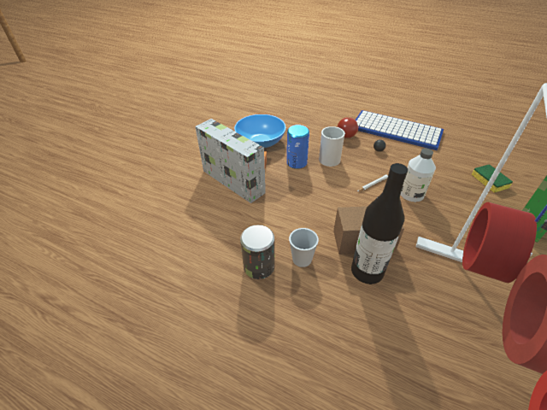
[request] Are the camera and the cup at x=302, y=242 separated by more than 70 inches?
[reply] no
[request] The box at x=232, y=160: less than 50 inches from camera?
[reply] yes
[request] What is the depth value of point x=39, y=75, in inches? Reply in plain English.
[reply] Looks like 63.2 inches.
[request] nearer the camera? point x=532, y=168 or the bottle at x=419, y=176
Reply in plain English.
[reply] That's the bottle at x=419, y=176.
